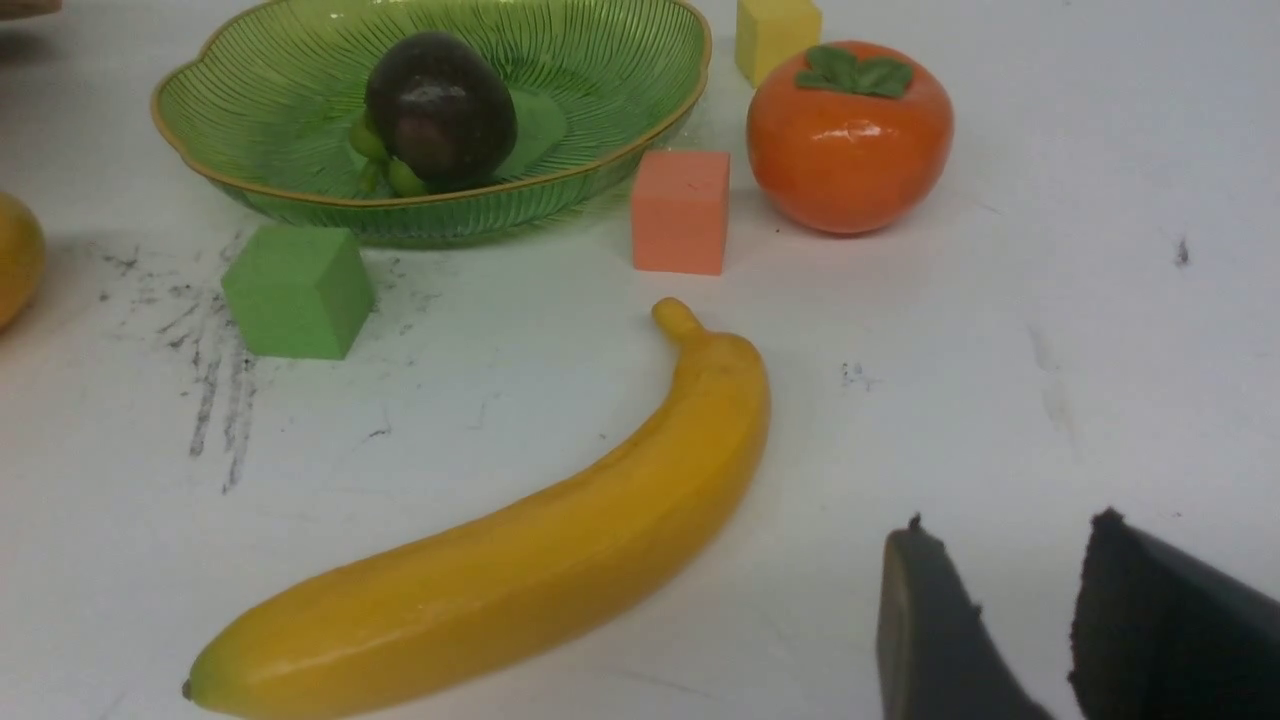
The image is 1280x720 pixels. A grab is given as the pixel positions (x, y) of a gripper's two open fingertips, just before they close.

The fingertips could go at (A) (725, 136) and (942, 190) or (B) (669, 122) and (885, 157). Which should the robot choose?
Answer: A

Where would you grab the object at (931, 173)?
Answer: [[737, 159], [956, 134]]

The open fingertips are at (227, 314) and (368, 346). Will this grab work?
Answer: Yes

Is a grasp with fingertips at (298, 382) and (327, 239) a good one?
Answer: No

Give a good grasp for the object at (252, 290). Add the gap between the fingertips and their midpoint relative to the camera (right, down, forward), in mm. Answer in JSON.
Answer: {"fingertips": [[199, 321], [411, 319]], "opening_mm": 79, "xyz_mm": [-130, -21, 333]}

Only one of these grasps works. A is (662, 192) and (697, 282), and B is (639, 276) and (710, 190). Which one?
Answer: B

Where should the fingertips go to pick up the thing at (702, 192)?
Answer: [[615, 242], [746, 244]]

